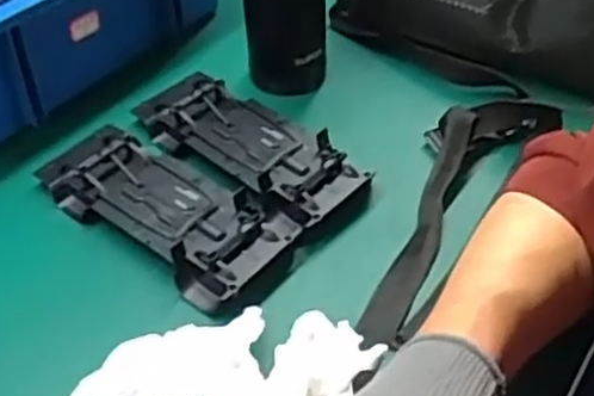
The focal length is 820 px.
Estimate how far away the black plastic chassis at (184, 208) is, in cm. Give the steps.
Edges: (75, 144), (266, 283)
Real size ≈ 16.3 cm
Size in pixels = sqrt((266 - 75)^2 + (283 - 144)^2) = 236 px
Distance from the camera = focal length * real size / size in pixels = 820 * 16.3 / 236 = 56.6 cm
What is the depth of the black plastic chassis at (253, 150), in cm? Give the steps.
Edges: (157, 93), (349, 199)
Real size ≈ 16.3 cm
Size in pixels = sqrt((349 - 157)^2 + (199 - 93)^2) = 219 px
Distance from the camera = focal length * real size / size in pixels = 820 * 16.3 / 219 = 61.0 cm
